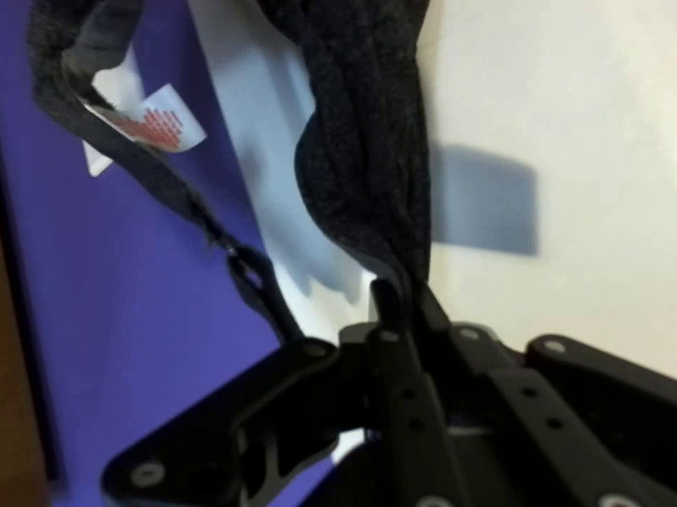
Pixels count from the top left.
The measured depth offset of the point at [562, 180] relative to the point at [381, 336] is sixty-nine millimetres.
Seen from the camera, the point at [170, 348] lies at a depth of three hundred thirty-nine millimetres.
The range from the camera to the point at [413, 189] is one hundred seventy-six millimetres.
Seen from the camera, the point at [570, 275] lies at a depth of one hundred ninety-eight millimetres.
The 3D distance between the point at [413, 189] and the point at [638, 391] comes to ninety-two millimetres.
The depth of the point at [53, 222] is four hundred forty-two millimetres.
